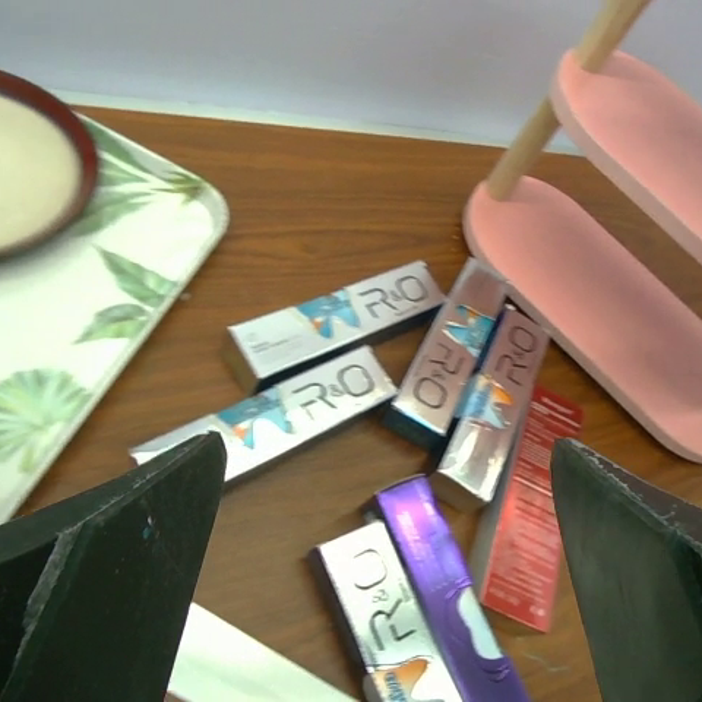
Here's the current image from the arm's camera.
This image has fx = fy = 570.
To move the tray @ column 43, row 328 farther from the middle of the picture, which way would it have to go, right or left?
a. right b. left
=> b.
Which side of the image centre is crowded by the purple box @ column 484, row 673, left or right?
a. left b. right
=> b.
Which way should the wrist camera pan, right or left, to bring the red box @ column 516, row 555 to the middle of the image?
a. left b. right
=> b.
